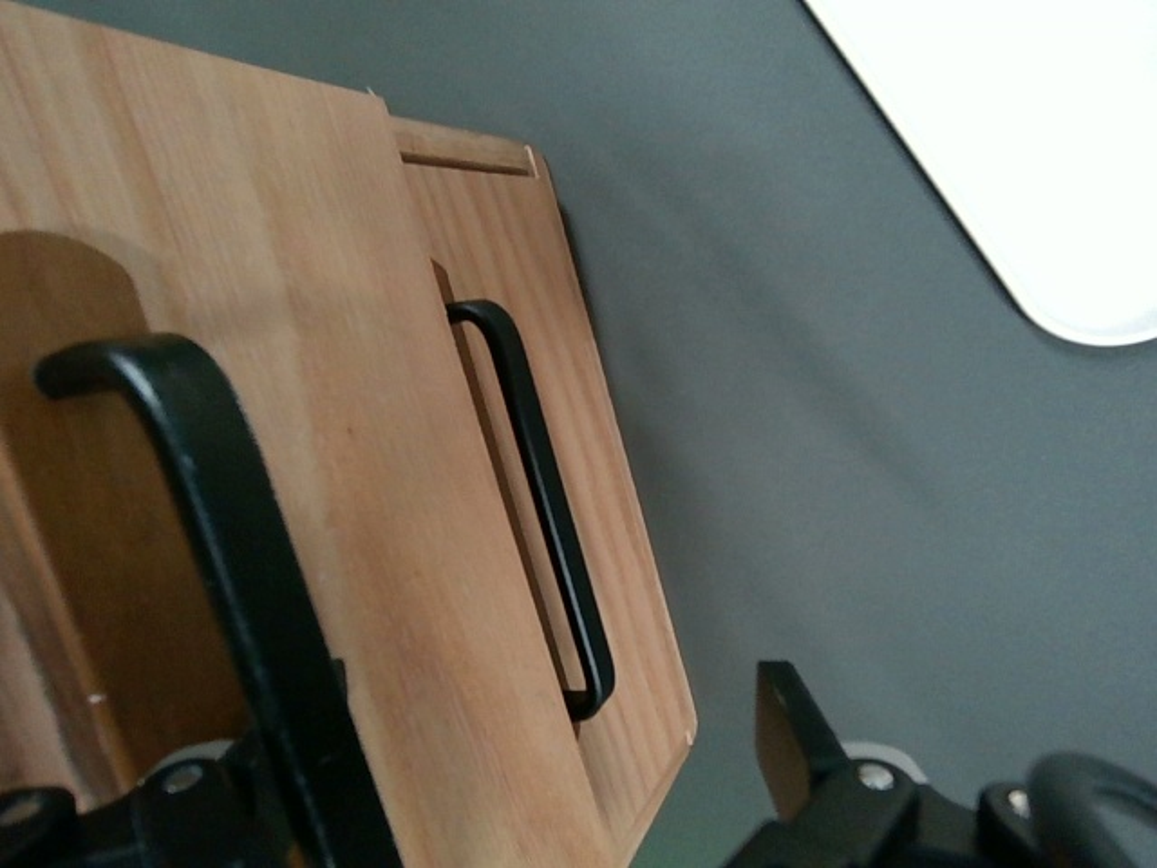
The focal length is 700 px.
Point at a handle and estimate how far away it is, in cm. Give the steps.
Position in the image: (483, 315)
Opposite edges: (477, 301), (600, 706)
Size in the image = √((600 − 477)² + (706 − 301)²) = 423 px
True size ≈ 16.1 cm
Depth = focal length × true size ÷ size in the image = 700 × 16.1 ÷ 423 = 26.6 cm
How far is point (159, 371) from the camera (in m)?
0.102
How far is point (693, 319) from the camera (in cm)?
35.5
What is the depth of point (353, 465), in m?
0.174
